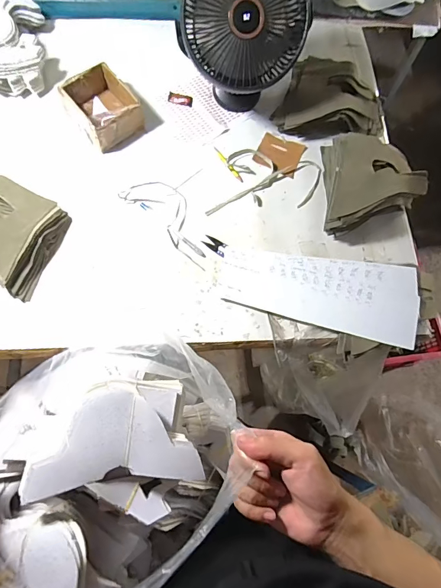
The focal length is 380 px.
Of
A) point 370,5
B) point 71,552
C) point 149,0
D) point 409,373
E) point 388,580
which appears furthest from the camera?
point 409,373

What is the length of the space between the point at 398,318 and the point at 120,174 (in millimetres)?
540

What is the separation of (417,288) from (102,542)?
57.7 cm

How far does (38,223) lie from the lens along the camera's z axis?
2.018 ft

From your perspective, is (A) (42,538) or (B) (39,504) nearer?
(A) (42,538)

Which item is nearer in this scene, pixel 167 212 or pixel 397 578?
pixel 397 578

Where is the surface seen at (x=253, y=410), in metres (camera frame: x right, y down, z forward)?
(0.118, 0.418, 1.372)

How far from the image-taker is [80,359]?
0.539 m

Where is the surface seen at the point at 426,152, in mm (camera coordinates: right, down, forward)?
(970, -667, 1795)

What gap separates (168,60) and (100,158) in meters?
0.274

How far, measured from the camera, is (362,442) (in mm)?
1325

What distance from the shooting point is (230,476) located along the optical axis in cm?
37.0

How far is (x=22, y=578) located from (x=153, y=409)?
199mm

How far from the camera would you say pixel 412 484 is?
1.289 metres

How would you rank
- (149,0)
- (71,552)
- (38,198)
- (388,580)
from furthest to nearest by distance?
(149,0) → (38,198) → (71,552) → (388,580)

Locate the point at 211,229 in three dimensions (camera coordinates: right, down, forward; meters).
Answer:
(-0.016, -0.114, 0.670)

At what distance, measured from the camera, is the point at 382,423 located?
1.315m

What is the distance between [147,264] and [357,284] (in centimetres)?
35.0

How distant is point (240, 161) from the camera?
2.340 ft

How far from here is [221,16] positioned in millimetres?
572

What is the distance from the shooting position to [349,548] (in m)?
0.341

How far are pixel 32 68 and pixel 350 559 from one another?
87.6 cm

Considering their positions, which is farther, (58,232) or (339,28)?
(339,28)
